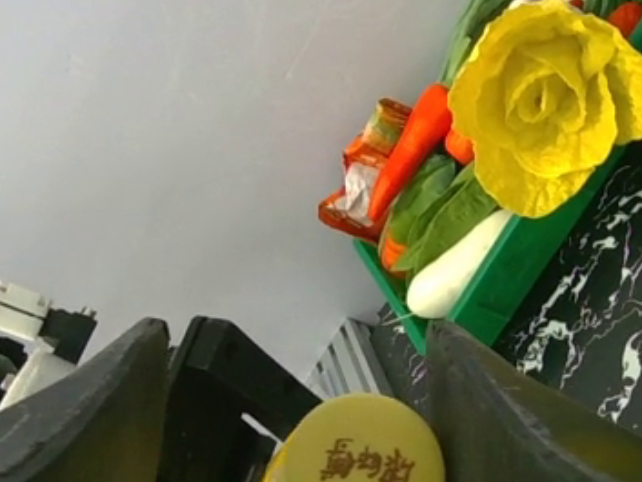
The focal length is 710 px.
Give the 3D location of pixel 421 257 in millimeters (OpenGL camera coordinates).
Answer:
(90, -15, -647)

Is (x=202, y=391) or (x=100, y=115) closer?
(x=202, y=391)

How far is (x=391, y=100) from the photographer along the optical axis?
70.1 cm

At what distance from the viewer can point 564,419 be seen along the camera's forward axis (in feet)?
0.301

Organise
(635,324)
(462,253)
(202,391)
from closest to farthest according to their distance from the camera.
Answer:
(202,391), (635,324), (462,253)

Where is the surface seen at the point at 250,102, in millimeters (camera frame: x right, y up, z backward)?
(-74, 143, -737)

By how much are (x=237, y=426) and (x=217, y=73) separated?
0.496 meters

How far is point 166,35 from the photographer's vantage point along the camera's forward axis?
69.1 centimetres

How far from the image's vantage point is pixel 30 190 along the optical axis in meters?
0.736

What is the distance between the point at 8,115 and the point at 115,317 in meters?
0.258

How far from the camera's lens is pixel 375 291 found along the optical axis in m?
0.874

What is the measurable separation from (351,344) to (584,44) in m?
0.474

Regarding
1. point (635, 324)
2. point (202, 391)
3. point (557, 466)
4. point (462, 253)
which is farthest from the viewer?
point (462, 253)

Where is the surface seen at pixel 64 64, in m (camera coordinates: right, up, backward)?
(-0.249, 0.171, -0.686)

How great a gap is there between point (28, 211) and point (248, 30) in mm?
300

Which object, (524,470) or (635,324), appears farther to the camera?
(635,324)

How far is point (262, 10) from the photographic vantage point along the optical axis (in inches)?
27.46

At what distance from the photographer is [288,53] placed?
2.368 feet

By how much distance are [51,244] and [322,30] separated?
1.210 ft

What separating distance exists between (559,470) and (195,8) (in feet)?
2.219

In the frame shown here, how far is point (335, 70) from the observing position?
2.424 feet

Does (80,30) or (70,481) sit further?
(80,30)

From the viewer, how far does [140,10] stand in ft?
2.220
